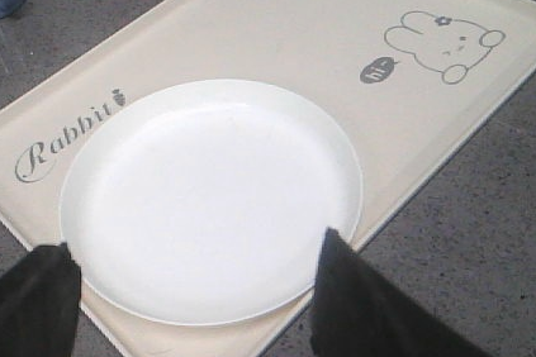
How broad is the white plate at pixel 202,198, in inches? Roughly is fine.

7 in

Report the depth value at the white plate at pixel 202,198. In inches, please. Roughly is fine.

15 in

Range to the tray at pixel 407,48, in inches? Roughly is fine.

18 in

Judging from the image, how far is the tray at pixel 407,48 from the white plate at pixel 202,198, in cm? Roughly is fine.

19 cm

